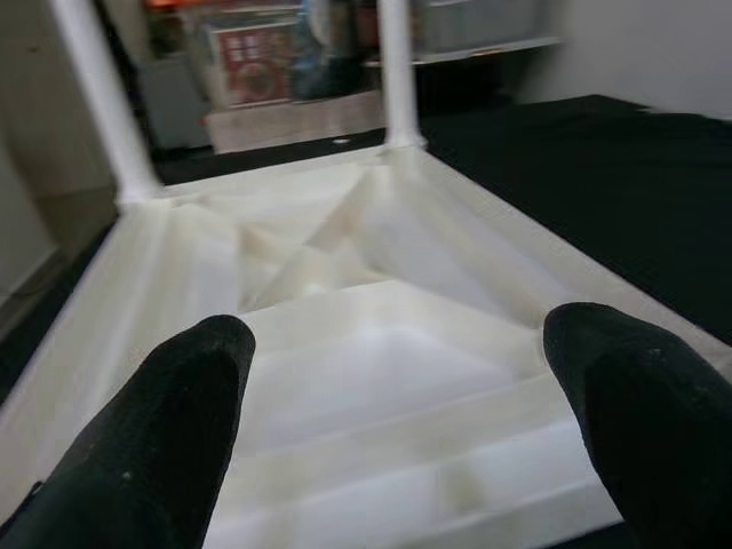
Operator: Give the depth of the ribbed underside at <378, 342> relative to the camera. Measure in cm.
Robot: ~28.6 cm.
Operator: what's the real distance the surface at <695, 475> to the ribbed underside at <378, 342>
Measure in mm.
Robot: ~228 mm.
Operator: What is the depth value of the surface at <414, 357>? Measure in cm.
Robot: ~27.3 cm.
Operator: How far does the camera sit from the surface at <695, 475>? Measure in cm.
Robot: ~6.2 cm.
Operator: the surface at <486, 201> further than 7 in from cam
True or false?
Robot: True.
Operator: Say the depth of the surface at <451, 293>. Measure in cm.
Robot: ~29.8 cm.
